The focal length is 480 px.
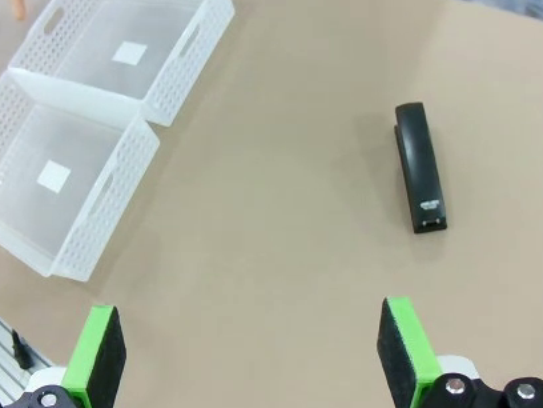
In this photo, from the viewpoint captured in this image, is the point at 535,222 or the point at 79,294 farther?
the point at 79,294

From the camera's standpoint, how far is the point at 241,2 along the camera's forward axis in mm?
629

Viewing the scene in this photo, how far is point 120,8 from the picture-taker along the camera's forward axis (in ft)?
2.30

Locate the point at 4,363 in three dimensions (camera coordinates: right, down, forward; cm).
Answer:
(-43.5, 27.0, 68.4)

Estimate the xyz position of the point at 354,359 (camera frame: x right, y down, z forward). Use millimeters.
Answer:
(77, 143, 426)

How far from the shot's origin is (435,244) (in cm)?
44.3

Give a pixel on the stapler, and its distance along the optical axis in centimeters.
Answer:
(419, 168), 42.7 centimeters

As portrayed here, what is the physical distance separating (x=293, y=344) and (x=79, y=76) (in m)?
0.50

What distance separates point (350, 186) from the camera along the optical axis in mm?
489

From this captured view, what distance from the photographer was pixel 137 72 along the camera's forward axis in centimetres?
63.5

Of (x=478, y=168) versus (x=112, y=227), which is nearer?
(x=478, y=168)

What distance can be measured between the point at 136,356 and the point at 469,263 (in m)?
0.35

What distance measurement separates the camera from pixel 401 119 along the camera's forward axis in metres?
0.44

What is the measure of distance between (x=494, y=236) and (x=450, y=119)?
134mm

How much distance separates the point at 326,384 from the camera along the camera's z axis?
424 millimetres

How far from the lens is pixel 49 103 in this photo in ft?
2.14

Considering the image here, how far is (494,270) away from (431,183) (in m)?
0.10

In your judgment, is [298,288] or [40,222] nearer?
[298,288]
